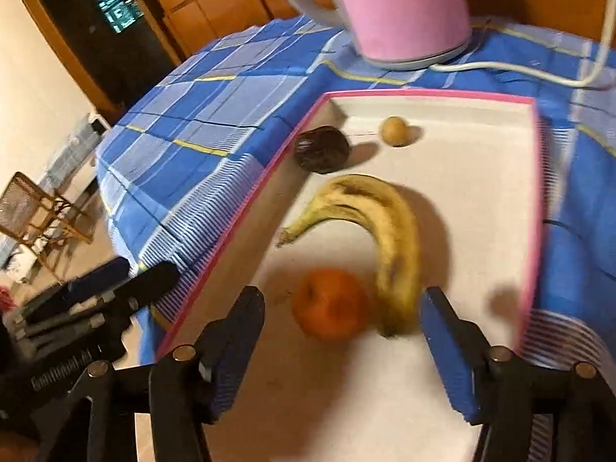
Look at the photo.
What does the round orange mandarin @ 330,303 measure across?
Around 4.3 cm across.
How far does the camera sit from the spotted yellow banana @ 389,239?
Roughly 16.8 cm from the viewpoint.
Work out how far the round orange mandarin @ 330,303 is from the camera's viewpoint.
About 14.9 cm from the camera.
